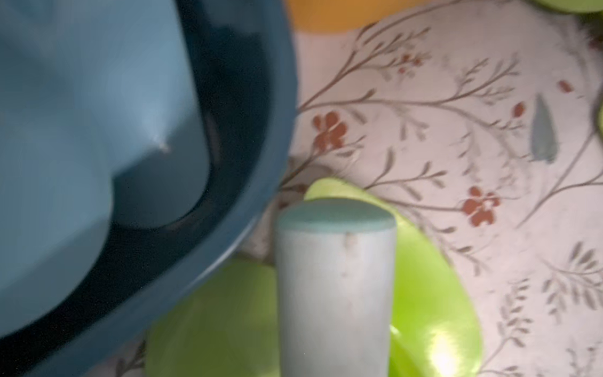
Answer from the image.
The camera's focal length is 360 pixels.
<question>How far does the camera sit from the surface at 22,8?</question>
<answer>103 millimetres.</answer>
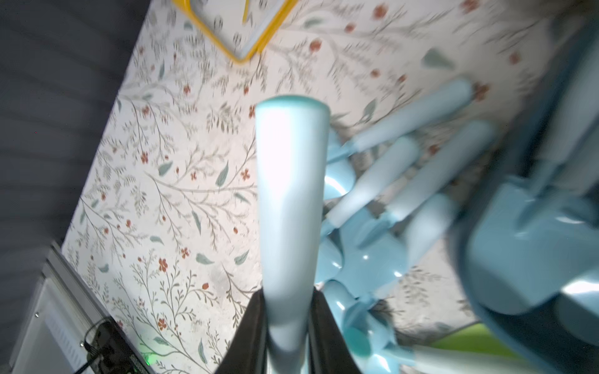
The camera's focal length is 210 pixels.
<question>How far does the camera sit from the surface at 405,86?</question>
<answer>214 millimetres.</answer>
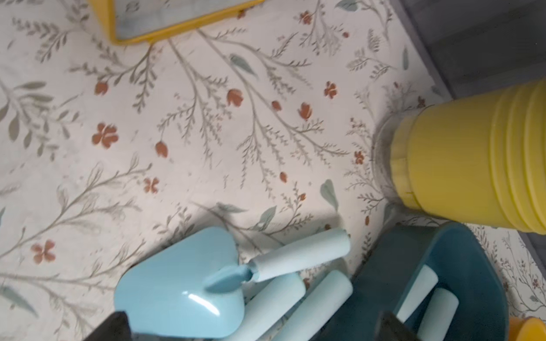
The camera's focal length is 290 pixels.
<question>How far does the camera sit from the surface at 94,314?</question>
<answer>192 millimetres.</answer>
